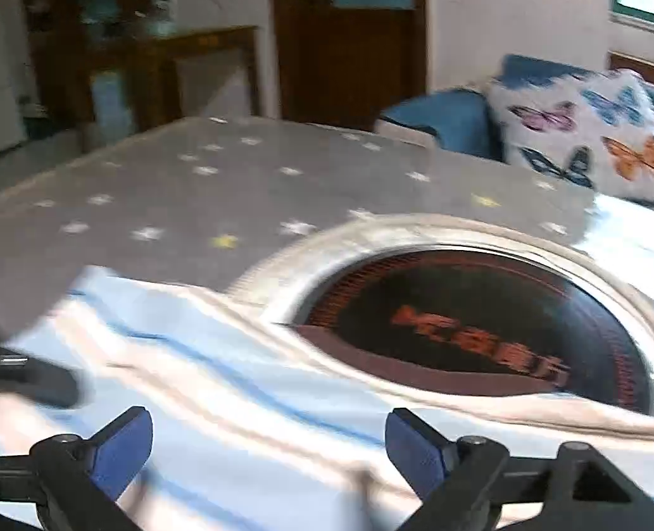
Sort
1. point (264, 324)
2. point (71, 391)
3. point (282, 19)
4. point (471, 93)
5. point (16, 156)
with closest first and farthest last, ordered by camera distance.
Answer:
point (71, 391) < point (264, 324) < point (471, 93) < point (282, 19) < point (16, 156)

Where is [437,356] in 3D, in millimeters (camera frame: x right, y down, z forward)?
(64, 50, 261)

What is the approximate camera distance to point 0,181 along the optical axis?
2679mm

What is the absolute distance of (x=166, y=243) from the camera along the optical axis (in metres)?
0.38

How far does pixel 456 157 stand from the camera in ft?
1.81

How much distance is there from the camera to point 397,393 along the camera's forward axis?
0.766 ft

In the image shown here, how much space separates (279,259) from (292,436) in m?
0.17

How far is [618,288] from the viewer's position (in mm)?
314

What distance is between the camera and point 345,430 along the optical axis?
20.7 centimetres

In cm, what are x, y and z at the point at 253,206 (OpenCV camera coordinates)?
(-6.8, -5.6, 43.5)

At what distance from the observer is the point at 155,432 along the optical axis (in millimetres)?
192

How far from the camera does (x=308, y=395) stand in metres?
0.22

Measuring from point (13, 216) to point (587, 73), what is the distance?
1685mm

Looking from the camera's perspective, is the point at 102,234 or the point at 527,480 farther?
the point at 102,234

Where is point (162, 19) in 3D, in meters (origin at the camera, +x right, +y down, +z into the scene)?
(-0.863, -1.392, 2.256)

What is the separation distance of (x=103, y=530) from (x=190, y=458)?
0.14 m

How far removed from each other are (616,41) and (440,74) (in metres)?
0.93

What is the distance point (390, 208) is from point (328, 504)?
0.982ft

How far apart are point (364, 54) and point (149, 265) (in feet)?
7.08

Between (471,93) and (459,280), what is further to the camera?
(471,93)

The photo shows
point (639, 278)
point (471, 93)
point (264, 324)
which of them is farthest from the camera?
point (471, 93)

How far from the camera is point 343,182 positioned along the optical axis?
0.48 meters

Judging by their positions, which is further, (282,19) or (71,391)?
(282,19)
